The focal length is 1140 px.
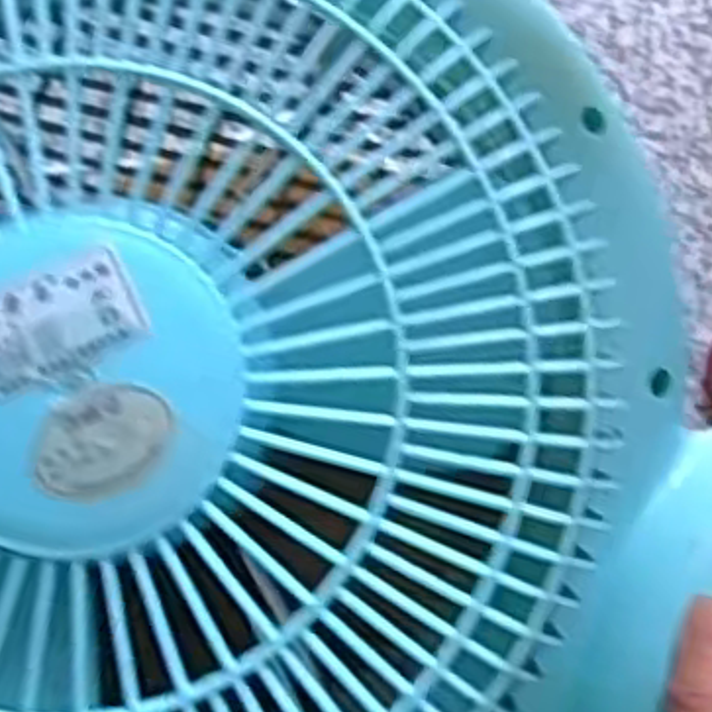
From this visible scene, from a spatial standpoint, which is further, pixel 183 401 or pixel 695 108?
pixel 695 108

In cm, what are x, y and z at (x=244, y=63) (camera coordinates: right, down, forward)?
(-2.7, -7.1, 27.6)

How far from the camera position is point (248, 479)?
27.4 centimetres

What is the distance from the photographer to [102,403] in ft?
0.88

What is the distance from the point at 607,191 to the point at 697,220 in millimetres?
338

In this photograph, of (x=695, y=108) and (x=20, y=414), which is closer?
(x=20, y=414)

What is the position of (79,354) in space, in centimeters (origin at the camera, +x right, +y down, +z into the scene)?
(-6.2, -0.1, 26.6)

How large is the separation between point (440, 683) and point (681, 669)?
7.8cm

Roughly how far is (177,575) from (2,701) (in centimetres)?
4.6

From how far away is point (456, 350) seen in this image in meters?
0.28

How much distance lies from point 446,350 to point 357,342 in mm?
21

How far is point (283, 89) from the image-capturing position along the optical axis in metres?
0.28

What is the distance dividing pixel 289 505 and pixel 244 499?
0.01 m

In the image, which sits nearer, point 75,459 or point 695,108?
point 75,459

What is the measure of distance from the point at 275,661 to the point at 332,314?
0.08 m

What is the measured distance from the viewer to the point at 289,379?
0.27 m

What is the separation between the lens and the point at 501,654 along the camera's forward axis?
281 millimetres

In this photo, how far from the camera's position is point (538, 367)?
27.7cm

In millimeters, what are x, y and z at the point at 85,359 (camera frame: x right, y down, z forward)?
(-61, 0, 266)

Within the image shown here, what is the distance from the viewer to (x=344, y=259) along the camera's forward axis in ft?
0.90

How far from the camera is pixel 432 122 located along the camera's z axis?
0.900 ft
